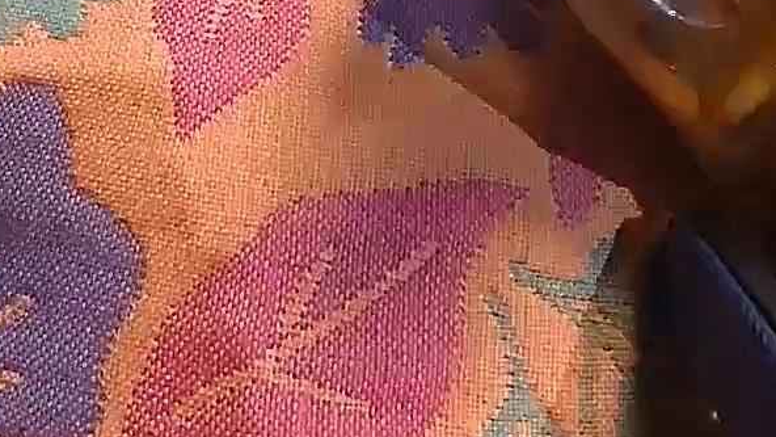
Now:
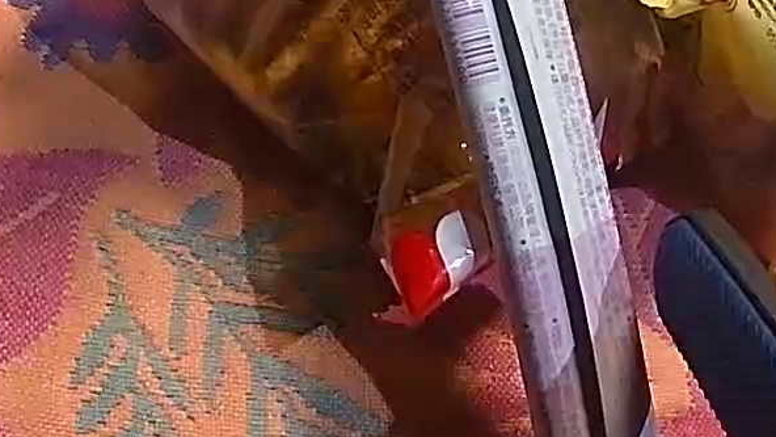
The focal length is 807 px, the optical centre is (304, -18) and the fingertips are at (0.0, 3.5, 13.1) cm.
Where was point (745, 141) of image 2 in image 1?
out of view
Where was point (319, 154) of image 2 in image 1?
[745, 181]
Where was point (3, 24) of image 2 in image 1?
[330, 6]
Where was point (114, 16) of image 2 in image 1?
out of view
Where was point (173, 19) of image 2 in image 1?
[600, 20]
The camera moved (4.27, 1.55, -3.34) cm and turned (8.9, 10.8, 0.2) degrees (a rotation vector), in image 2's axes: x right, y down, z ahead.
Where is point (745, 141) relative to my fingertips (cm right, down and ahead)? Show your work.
Same point in image 1: out of view, so can't triangulate
Estimated depth ≈ 13.6 cm
Right of the camera ≈ 8.4 cm
Down from the camera ≈ 3.0 cm
Offset = (right, down, depth) − fingertips = (8.4, 3.0, 13.6) − (0.0, 3.5, 13.1) = (8.4, -0.5, 0.5) cm
If I closed now, would that point be between the fingertips? no
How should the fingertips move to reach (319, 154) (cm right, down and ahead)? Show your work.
Same point in image 1: (745, 181)
Lens distortion: too large to triangulate
Estimated depth ≈ 13.8 cm
Right of the camera = (x − centre x) × depth ÷ focal length = (319 − 304) × 13.8 ÷ 807 = 0.3 cm
Down from the camera = (y − centre y) × depth ÷ focal length = (154 − (-18)) × 13.8 ÷ 807 = 2.9 cm
Offset = (right, down, depth) − fingertips = (0.3, 2.9, 13.8) − (0.0, 3.5, 13.1) = (0.3, -0.6, 0.7) cm
If I closed now, would that point be between the fingertips? maybe
